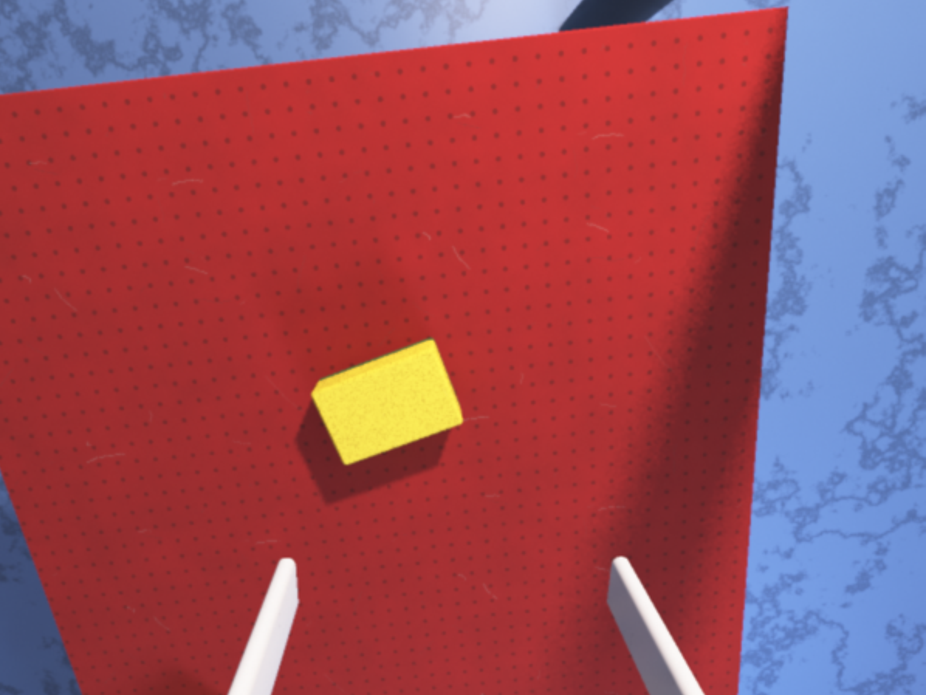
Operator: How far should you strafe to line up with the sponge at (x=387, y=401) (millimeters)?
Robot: For the sponge at (x=387, y=401): 34 millimeters left.
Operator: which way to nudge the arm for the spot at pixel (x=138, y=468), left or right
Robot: Left for the spot at pixel (x=138, y=468).
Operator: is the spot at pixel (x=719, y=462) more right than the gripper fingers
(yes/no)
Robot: yes
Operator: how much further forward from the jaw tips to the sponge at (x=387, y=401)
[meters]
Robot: Looks like 0.249 meters.
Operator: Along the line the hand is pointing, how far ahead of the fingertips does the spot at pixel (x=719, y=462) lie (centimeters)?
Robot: About 28.2 centimeters.
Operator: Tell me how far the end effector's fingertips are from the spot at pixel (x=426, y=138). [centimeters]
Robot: Roughly 31.8 centimeters.
